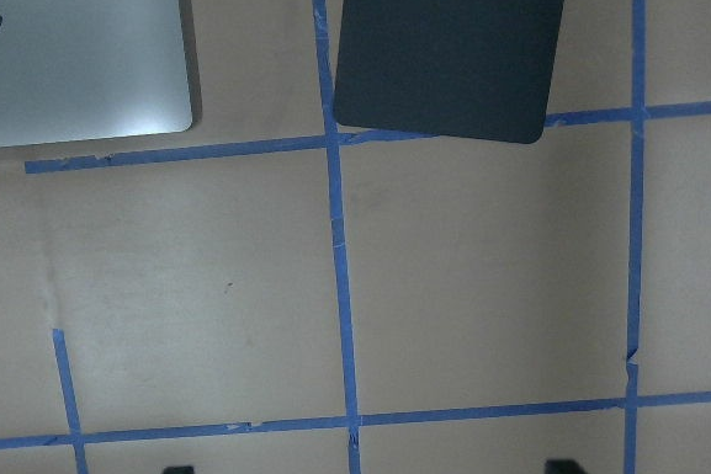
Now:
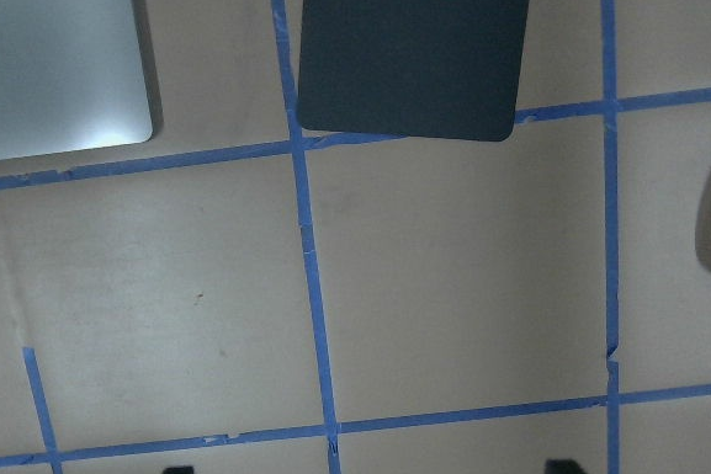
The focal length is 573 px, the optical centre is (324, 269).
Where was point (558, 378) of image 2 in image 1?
[578, 379]
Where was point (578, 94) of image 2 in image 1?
[607, 100]
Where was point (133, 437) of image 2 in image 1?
[156, 422]
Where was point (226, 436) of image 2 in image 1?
[248, 424]
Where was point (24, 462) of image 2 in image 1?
[47, 443]
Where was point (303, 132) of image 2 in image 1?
[338, 127]
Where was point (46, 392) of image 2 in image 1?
[73, 374]
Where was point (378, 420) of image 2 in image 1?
[399, 414]
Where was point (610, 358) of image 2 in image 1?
[630, 361]
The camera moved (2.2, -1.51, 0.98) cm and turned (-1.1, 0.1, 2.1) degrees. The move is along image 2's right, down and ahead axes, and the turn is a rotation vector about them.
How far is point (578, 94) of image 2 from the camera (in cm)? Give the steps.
Same point in image 1: (607, 100)
Lens distortion: small
Without the rotation = (607, 100) rotated by (1.1, -0.1, -2.1) degrees = (601, 78)
Parallax in x = 601 - 578 = 23 px
Pixels from centre = 601 - 324 = 277 px
Depth = (focal length × move right - pixels from centre × move ahead) / parallax = (573 × 2.2 - 277 × 0.98) / 23 = (1260.6 - 271.46) / 23 = 989.14 / 23 = 43.0 cm
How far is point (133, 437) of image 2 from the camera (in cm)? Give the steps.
Same point in image 1: (156, 422)
Lens distortion: small
Without the rotation = (156, 422) rotated by (1.1, -0.1, -2.1) degrees = (161, 416)
Parallax in x = 161 - 133 = 28 px
Pixels from centre = 161 - 324 = -163 px
Depth = (focal length × move right - pixels from centre × move ahead) / parallax = (573 × 2.2 - (-163) × 0.98) / 28 = (1260.6 - (-159.74)) / 28 = 1420.34 / 28 = 50.7 cm
